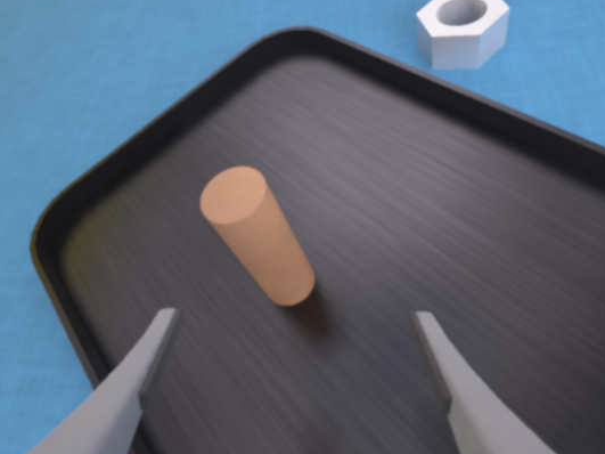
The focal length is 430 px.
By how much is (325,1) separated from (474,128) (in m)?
0.158

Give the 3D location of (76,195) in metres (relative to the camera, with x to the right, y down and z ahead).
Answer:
(-0.129, -0.018, 0.245)

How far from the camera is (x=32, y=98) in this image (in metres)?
0.335

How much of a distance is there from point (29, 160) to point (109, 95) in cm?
7.1

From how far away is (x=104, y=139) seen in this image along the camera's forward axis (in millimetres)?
280

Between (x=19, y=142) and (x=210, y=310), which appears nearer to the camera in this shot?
(x=210, y=310)

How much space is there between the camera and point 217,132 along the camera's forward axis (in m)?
0.249

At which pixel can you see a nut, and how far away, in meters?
(466, 39), 0.214 meters

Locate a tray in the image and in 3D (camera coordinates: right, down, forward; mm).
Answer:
[378,248], at (32, 9, 182)

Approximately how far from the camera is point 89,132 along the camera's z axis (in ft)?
0.948

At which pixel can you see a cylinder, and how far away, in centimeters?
(258,233), 13.5 centimeters

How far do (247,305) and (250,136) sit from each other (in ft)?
0.331

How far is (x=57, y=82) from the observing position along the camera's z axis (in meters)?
0.338

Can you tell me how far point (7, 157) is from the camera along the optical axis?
0.299m

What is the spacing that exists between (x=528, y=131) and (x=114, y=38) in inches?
12.61

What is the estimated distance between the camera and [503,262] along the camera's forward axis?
0.543ft

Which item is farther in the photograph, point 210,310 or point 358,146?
point 358,146

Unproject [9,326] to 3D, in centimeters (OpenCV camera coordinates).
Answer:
(-14.8, 5.1, 21.6)

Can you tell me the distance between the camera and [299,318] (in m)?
0.174
